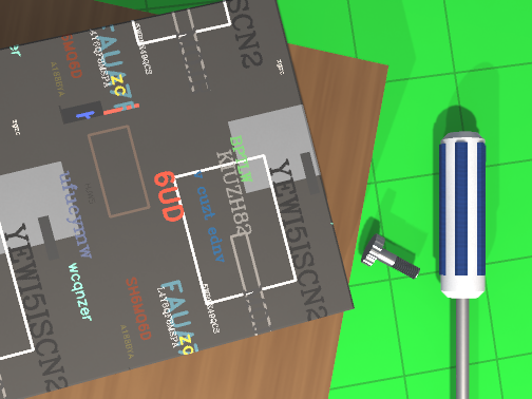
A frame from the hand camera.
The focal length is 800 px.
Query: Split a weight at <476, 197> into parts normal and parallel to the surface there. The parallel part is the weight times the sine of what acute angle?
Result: 7°
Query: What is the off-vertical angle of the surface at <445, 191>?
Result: 35°
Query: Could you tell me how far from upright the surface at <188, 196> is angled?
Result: 90°
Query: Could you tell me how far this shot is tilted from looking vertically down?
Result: 6°
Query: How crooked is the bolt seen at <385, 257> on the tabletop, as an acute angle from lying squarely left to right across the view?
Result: 28°
